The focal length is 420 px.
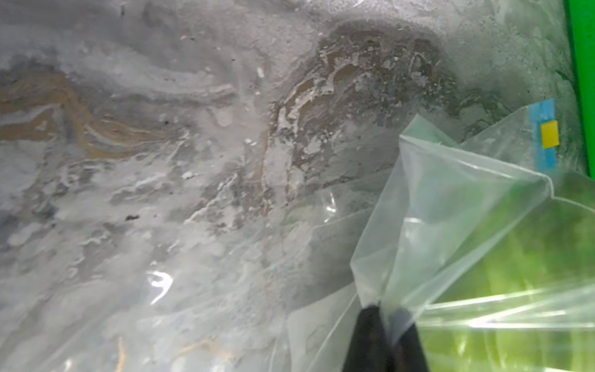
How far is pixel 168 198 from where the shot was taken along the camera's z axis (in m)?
0.16

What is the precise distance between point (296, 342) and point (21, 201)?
10.7 cm

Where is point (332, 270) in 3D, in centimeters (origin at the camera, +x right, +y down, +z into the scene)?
(1.7, 3.3, 19.7)

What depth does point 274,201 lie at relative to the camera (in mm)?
180

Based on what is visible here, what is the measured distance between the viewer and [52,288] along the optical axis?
0.492ft

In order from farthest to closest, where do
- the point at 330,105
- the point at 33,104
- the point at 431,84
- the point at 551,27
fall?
the point at 551,27
the point at 431,84
the point at 330,105
the point at 33,104

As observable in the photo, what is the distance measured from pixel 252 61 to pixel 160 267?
0.07m

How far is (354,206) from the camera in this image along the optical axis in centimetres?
19.9

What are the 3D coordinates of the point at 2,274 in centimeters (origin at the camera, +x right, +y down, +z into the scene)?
(-7.8, 2.0, 14.4)

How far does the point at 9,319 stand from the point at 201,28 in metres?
0.10

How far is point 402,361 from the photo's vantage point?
8.1 centimetres

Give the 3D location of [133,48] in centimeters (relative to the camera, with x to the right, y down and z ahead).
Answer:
(-5.3, -4.4, 15.0)

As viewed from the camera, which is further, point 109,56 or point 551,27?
point 551,27

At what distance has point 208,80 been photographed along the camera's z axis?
0.16 m

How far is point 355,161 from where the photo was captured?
196mm

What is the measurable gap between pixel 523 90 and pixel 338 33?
15.2cm

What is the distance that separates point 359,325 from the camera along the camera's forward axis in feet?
0.30

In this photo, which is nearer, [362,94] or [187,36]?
[187,36]

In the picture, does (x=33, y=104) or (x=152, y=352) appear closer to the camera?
(x=33, y=104)

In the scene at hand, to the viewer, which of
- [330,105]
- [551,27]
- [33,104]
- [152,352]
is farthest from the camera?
[551,27]

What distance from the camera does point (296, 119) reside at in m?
0.18

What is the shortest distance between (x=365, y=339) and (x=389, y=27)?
0.15 metres

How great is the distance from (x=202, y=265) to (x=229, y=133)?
0.147ft
